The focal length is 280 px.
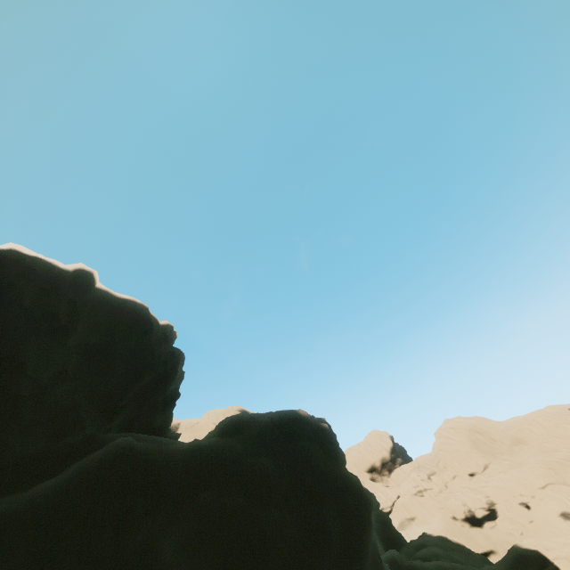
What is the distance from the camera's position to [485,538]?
1820 inches

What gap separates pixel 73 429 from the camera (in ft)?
70.2

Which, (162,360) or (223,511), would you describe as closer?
(223,511)

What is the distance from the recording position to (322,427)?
75.0 ft

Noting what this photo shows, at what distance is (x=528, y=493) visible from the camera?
1789 inches

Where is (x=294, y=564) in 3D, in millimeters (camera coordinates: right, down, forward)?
(428, 12790, 13055)

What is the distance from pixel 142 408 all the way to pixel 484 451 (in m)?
65.0

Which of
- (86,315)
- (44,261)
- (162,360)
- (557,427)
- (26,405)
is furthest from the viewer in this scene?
(557,427)

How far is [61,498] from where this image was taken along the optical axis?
52.3 feet

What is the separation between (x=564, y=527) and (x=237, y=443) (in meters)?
52.8

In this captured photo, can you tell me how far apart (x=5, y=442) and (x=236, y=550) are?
17.6 metres

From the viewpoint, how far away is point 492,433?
59094mm

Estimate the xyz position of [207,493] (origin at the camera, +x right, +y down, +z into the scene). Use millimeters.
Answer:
(-4443, 11908, 16250)

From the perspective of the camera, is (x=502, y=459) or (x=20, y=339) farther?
(x=502, y=459)

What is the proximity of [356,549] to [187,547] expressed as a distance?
855 centimetres

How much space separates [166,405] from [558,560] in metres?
33.2

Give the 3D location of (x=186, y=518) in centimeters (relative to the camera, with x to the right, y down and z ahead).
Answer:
(-533, 1266, 1543)

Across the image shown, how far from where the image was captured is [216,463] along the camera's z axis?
19.0m

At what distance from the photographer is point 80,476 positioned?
56.5ft

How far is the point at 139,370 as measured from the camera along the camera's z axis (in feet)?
100

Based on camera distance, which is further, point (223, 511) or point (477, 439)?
point (477, 439)

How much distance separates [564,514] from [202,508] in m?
56.0

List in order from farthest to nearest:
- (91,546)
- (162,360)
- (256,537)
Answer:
1. (162,360)
2. (91,546)
3. (256,537)
